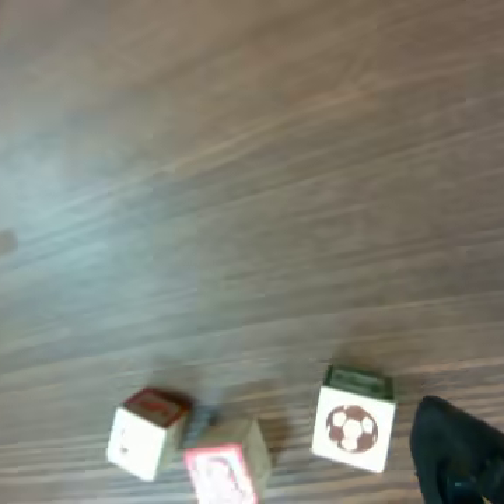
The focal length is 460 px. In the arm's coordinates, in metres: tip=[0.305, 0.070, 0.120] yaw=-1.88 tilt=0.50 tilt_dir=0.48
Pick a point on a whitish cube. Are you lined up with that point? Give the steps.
Whitish cube: at (143, 436)
Going straight down, the gripper lands at: (296, 302)
Offset right in the picture ≈ -0.069 m
Offset up in the picture ≈ -0.068 m
Picture right, in the arm's axes = (cos(yaw), sin(yaw)) = (cos(-1.88), sin(-1.88)) = (-0.304, -0.953)
Picture up, in the arm's axes = (-sin(yaw), cos(yaw)) = (0.953, -0.304)
Move = offset right × picture right + offset up × picture up = -0.069 × (-0.304, -0.953) + (-0.068) × (0.953, -0.304) = (-0.044, 0.086) m
Goal = tip + move = (0.305, 0.070) + (-0.044, 0.086) = (0.261, 0.156) m
Distance to move = √((-0.044)² + 0.086²) = 0.097 m
Lined up (within 0.02 m)? 0.097 ≥ 0.02, so no
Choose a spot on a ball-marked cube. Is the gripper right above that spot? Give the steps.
Ball-marked cube: at (353, 424)
Going straight down, the gripper lands at: (296, 302)
Offset right in the picture ≈ 0.030 m
Offset up in the picture ≈ -0.044 m
Picture right, in the arm's axes = (cos(yaw), sin(yaw)) = (cos(-1.88), sin(-1.88)) = (-0.304, -0.953)
Picture up, in the arm's axes = (-sin(yaw), cos(yaw)) = (0.953, -0.304)
Move = offset right × picture right + offset up × picture up = 0.030 × (-0.304, -0.953) + (-0.044) × (0.953, -0.304) = (-0.051, -0.015) m
Goal = tip + move = (0.305, 0.070) + (-0.051, -0.015) = (0.254, 0.055) m
Distance to move = √((-0.051)² + (-0.015)²) = 0.053 m
Lined up (within 0.02 m)? 0.053 ≥ 0.02, so no
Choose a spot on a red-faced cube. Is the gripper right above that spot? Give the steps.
Red-faced cube: at (226, 472)
Going straight down, the gripper lands at: (296, 302)
Offset right in the picture ≈ -0.025 m
Offset up in the picture ≈ -0.076 m
Picture right, in the arm's axes = (cos(yaw), sin(yaw)) = (cos(-1.88), sin(-1.88)) = (-0.304, -0.953)
Picture up, in the arm's axes = (-sin(yaw), cos(yaw)) = (0.953, -0.304)
Move = offset right × picture right + offset up × picture up = -0.025 × (-0.304, -0.953) + (-0.076) × (0.953, -0.304) = (-0.065, 0.047) m
Goal = tip + move = (0.305, 0.070) + (-0.065, 0.047) = (0.240, 0.117) m
Distance to move = √((-0.065)² + 0.047²) = 0.080 m
Lined up (within 0.02 m)? 0.080 ≥ 0.02, so no
